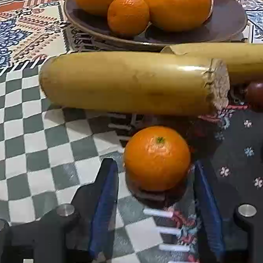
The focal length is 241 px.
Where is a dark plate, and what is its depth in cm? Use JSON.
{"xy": [229, 19], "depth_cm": 24.0}
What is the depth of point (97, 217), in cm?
7.8
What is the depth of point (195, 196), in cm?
11.5
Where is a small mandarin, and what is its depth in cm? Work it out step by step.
Location: (157, 158)
Edges: (124, 158), (190, 158)
Apparent size = 190 - 124 = 66 px
Real size: about 3.3 cm
Distance from the camera = focal length * real size / apparent size = 241 * 3.3 / 66 = 12.0 cm
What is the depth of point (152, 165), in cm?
11.0
